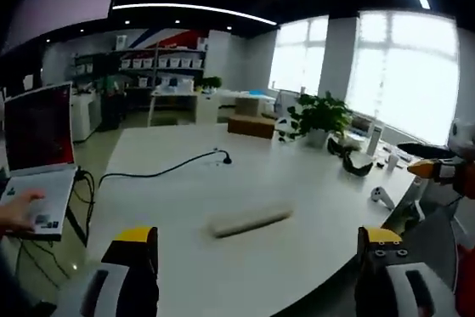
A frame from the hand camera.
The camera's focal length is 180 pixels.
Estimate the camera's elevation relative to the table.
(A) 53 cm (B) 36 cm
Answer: B
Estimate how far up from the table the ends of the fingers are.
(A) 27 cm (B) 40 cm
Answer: A
